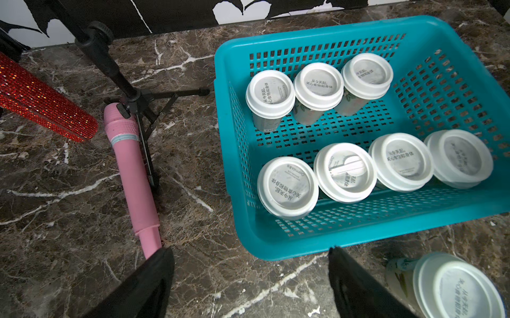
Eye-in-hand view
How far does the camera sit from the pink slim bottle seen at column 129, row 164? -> Maybe 26.2 centimetres.
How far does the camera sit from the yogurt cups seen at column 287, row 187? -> Maybe 20.6 centimetres.
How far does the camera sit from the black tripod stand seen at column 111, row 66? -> Maybe 20.3 centimetres.
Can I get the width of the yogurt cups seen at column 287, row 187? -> I'd say 6.8 centimetres.
